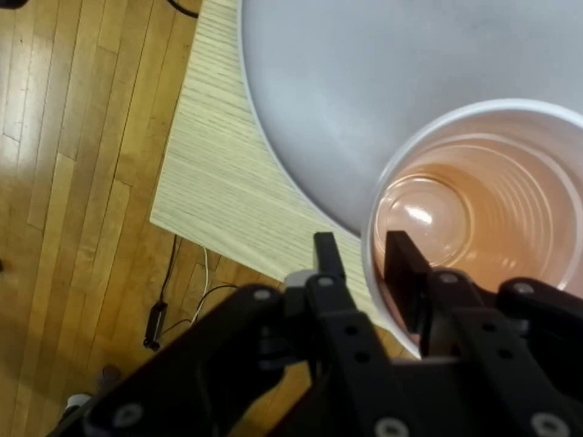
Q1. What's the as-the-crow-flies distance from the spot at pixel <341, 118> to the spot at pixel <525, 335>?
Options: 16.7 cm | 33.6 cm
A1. 16.7 cm

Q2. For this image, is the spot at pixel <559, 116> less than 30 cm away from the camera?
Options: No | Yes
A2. Yes

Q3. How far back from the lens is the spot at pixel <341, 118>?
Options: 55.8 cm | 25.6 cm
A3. 25.6 cm

